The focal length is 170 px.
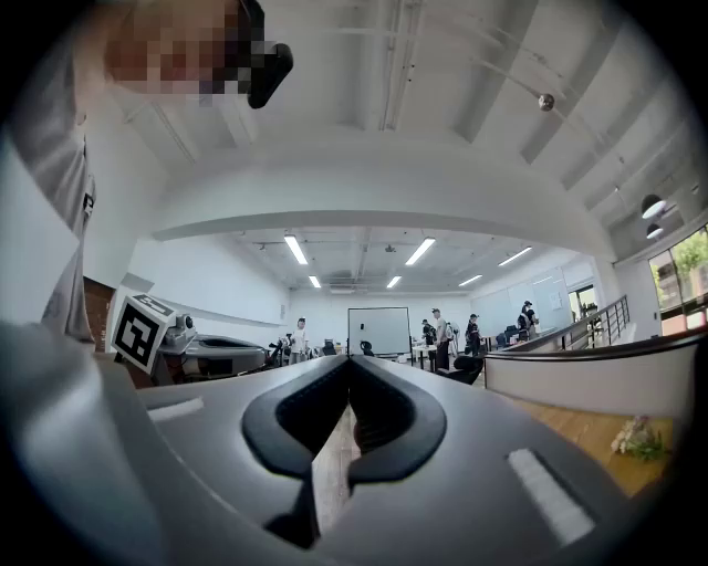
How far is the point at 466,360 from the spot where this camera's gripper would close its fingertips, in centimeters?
147.0

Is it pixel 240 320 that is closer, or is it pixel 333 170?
pixel 333 170

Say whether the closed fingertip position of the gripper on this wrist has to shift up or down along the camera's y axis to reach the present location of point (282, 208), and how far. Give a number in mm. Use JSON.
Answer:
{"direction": "up", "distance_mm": 620}

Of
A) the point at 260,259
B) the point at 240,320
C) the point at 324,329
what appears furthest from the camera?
the point at 324,329

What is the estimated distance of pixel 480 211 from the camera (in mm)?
1322

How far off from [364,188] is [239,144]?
1671 mm

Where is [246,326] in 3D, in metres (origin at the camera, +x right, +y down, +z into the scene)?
(-2.795, 1.260, 3.829)

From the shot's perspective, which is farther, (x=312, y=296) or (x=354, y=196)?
(x=312, y=296)

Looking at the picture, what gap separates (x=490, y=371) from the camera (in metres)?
0.944

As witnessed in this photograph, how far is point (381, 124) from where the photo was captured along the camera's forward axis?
1.526 m

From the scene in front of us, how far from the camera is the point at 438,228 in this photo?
146.2 cm

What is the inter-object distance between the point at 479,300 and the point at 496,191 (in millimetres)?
5756

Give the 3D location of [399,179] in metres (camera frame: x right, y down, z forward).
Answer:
(0.422, -0.903, 1.372)

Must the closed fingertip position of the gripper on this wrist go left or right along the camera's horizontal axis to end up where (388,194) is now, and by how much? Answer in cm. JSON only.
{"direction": "right", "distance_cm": 30.3}

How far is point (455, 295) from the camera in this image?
5.840 meters

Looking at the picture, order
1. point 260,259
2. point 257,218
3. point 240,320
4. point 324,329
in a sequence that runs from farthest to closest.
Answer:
point 324,329 > point 260,259 > point 240,320 > point 257,218

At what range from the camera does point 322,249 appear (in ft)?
14.685

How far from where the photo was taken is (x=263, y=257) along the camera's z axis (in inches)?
171.25

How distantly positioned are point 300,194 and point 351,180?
45.4cm

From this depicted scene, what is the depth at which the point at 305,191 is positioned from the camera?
129.2 cm

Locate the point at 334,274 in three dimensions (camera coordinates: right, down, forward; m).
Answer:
(-0.664, -0.126, 5.781)

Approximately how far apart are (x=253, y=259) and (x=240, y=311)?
1446mm

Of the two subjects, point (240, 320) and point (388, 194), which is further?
point (240, 320)

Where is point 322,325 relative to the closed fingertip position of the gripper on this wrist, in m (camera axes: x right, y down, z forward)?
(-1.008, 1.486, 5.166)

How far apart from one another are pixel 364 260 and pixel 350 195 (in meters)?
3.774

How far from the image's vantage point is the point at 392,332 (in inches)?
122.32

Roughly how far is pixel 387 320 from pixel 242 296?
344.8 centimetres
